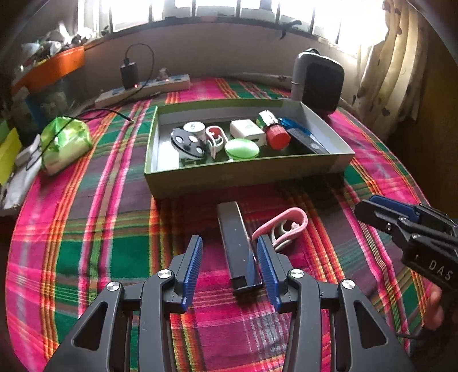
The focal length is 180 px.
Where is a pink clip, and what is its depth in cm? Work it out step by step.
Position in the image: (294, 215)
Endpoints: (272, 218), (289, 243)
Span in pixels = sqrt((289 - 272)**2 + (243 - 218)**2) = 30 px
Physical span ~ 2.4 cm
Distance from the camera = focal length * physical span / span in pixels = 180 * 2.4 / 30 = 14.4 cm
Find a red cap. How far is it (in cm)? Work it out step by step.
Position in the image: (279, 138)
Endpoints: (268, 126), (285, 147)
Span in pixels = sqrt((285 - 268)**2 + (147 - 126)**2) = 27 px
Physical span ~ 3.3 cm
Distance from the camera = focal length * physical span / span in pixels = 180 * 3.3 / 27 = 22.0 cm
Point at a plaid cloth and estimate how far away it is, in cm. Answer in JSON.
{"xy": [91, 225], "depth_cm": 13.6}
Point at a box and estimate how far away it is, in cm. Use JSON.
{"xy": [169, 178], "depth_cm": 14.2}
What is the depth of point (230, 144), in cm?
16.7
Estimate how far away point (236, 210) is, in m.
0.149
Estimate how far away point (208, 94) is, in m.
0.349
